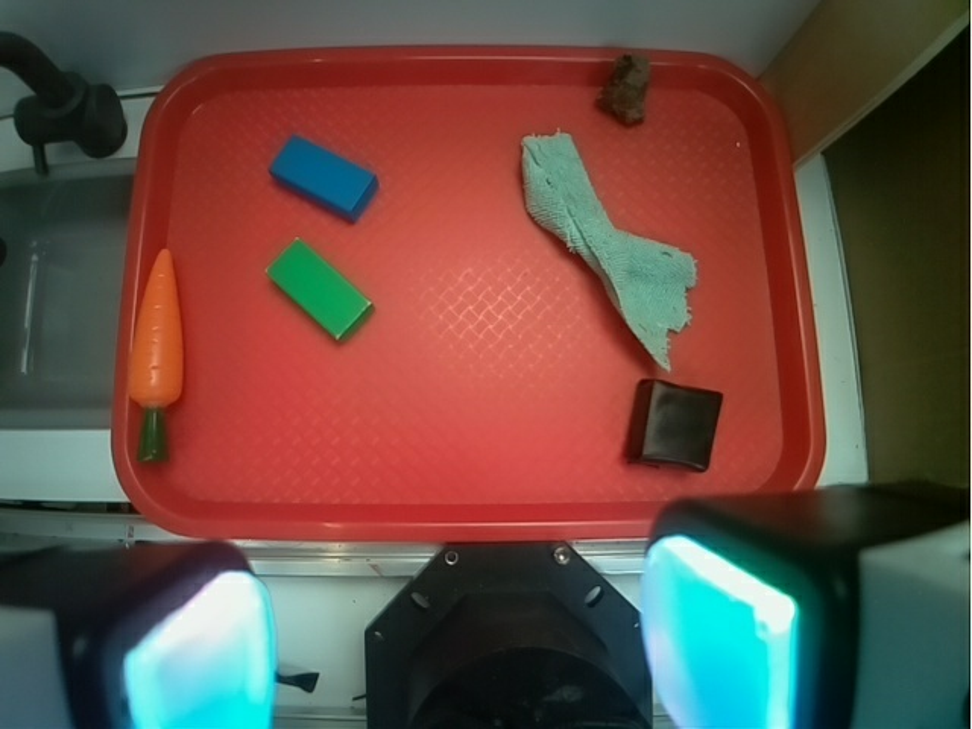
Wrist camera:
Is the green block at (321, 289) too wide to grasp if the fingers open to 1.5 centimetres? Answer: yes
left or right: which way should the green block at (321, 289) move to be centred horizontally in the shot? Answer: right
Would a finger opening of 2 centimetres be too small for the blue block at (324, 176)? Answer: yes
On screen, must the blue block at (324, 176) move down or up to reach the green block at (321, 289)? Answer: down
